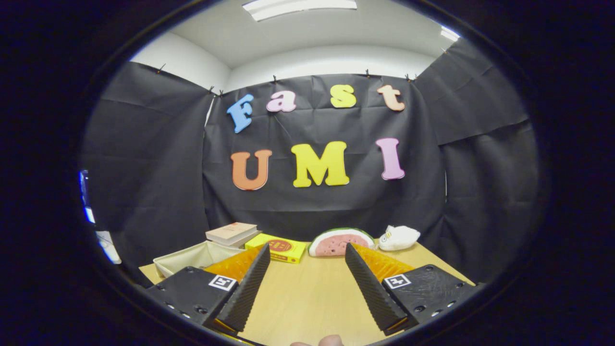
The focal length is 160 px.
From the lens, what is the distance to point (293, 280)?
0.43 meters

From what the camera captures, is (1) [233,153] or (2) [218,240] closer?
(2) [218,240]

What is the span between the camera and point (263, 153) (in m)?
1.05

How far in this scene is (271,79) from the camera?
1.12m

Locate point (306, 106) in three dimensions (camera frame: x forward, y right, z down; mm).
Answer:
(1023, -39, -569)

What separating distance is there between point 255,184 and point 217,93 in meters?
1.16

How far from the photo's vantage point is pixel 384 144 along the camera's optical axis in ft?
3.04

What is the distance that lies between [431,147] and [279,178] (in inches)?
43.79

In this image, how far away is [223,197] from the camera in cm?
103.2

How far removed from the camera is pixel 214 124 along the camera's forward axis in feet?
3.48

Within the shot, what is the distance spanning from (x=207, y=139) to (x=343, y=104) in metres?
1.13

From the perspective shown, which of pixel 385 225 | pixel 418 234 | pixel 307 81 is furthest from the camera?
pixel 307 81

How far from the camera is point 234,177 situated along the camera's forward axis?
41.51 inches

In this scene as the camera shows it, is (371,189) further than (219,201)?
No

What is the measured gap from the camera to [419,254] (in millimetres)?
462

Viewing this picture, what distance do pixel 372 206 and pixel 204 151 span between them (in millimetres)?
1361

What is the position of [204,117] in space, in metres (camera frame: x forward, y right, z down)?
(1.016, -0.938, -0.580)

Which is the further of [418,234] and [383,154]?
[383,154]

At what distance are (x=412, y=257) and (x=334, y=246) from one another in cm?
36.6

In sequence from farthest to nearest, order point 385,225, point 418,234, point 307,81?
point 307,81 → point 385,225 → point 418,234

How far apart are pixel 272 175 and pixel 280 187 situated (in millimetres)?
113

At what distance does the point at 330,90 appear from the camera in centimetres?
100.3

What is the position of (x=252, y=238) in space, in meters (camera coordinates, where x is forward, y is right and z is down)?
(0.691, -0.307, 0.373)
